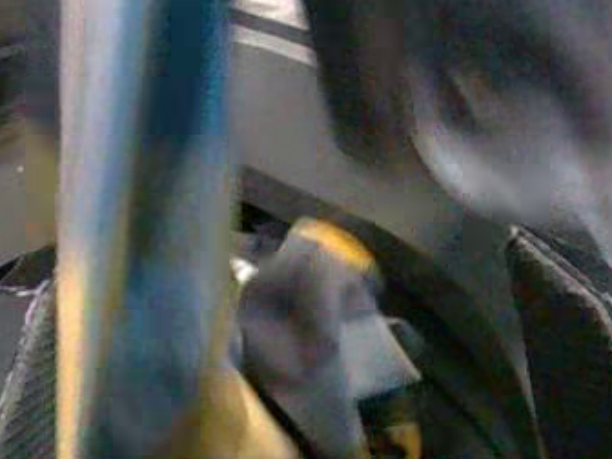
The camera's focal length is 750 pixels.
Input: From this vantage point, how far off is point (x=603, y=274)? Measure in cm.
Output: 9.7 cm
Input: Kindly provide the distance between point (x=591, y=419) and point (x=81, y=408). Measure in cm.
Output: 5.9 cm
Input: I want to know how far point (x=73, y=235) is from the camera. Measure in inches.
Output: 3.4 in
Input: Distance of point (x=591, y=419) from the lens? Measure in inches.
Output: 3.5 in
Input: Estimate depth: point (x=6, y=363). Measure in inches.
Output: 3.0 in
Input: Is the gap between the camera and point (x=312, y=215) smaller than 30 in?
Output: yes
